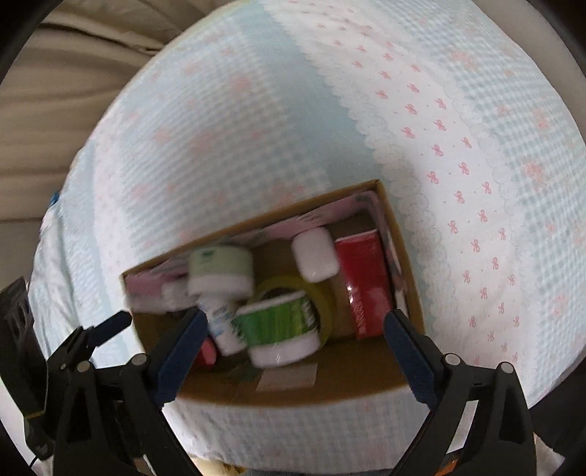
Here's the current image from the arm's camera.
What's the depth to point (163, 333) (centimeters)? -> About 25.7 centimeters.
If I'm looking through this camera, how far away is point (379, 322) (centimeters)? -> Roughly 20.0 centimeters.
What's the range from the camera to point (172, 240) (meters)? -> 0.315 meters from the camera.
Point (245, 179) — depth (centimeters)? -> The camera is 27.4 centimeters from point (245, 179).
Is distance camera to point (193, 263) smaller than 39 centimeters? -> yes
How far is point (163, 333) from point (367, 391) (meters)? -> I'd say 0.263 meters.
